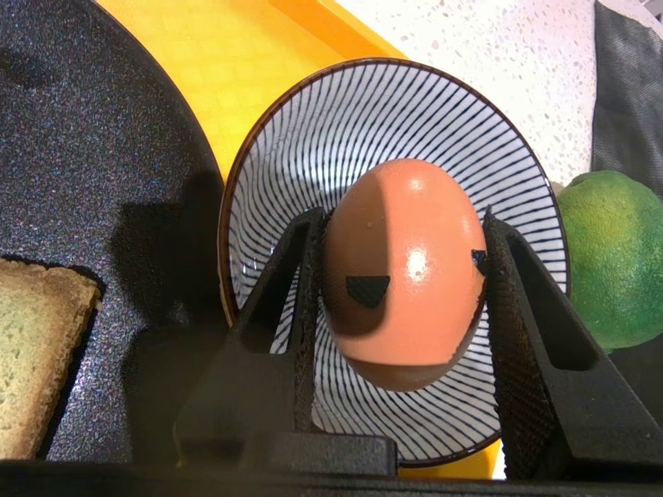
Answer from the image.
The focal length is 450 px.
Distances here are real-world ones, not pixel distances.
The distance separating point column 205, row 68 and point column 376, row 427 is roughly one hundred forty-two millimetres.
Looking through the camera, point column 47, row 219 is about one hundred thirty-three millimetres away.
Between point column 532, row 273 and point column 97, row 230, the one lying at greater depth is point column 97, row 230.
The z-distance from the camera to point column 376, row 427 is one hundred twenty-five millimetres.
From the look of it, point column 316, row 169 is one hundred forty-four millimetres from the camera.
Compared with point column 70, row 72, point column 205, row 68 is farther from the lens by thirty-two millimetres.
